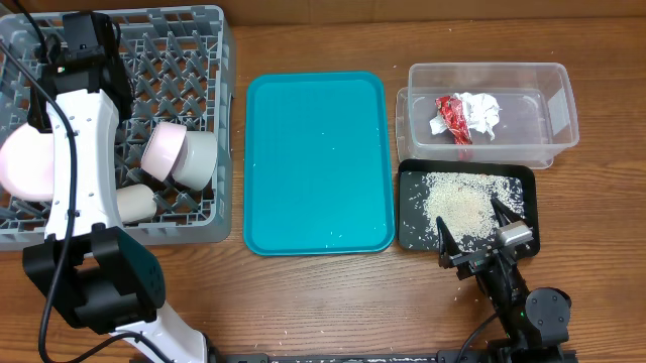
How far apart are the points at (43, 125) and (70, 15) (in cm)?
15.6
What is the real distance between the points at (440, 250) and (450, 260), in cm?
5.5
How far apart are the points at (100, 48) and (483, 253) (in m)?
0.595
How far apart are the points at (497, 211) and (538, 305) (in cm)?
19.3
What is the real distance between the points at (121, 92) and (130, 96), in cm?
6.1
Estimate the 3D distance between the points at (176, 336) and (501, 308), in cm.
45.4
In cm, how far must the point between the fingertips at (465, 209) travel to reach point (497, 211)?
5.2
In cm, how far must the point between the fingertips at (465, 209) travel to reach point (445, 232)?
6.2
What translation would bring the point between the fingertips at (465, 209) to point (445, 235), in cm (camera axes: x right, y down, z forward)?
-4.2, 3.8, -3.6
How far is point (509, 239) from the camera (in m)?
0.743
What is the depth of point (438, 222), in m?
0.728
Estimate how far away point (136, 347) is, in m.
0.562
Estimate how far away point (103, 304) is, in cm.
47.3
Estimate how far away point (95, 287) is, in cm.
47.5
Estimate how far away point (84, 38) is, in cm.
58.0
